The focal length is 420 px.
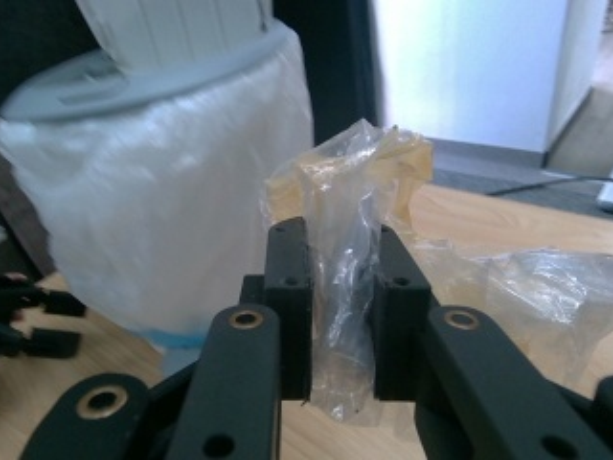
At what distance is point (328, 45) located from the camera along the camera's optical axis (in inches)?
60.27

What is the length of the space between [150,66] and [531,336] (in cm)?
37.0

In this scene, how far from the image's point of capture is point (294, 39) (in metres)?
0.297

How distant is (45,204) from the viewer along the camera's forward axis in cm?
23.7

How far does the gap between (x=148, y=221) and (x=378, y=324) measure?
19.2 centimetres

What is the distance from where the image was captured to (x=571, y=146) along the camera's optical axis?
1779mm

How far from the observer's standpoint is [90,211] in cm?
23.0

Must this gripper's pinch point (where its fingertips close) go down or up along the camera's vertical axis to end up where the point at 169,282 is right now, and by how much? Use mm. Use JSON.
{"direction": "down", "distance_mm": 29}

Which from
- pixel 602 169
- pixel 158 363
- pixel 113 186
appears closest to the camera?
pixel 113 186

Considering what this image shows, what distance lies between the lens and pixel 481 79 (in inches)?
64.18

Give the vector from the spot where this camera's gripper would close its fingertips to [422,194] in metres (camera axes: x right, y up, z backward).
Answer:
(0.145, 0.053, -0.436)

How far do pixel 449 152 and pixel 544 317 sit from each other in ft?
6.162

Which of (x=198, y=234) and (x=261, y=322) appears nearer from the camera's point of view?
(x=261, y=322)

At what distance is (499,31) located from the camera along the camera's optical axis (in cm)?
150.9

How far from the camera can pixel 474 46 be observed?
1583mm

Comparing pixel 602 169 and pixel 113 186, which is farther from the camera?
pixel 602 169

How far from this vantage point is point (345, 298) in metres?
0.086

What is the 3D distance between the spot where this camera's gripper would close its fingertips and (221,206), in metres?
0.152

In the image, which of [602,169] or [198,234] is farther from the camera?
[602,169]

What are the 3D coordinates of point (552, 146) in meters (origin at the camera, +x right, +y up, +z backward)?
(0.991, 0.336, -1.705)

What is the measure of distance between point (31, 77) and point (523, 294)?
1294 mm

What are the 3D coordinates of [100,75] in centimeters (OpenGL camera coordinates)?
(-17.9, 13.4, -35.2)

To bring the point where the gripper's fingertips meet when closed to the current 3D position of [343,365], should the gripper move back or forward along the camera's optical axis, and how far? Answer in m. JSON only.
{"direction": "back", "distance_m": 0.029}

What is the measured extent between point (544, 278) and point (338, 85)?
1598 mm

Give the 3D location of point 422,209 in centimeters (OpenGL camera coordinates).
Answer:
(14.3, 2.5, -52.1)

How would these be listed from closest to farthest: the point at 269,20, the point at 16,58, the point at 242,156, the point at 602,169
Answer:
1. the point at 242,156
2. the point at 269,20
3. the point at 16,58
4. the point at 602,169

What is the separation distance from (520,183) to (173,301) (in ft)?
5.371
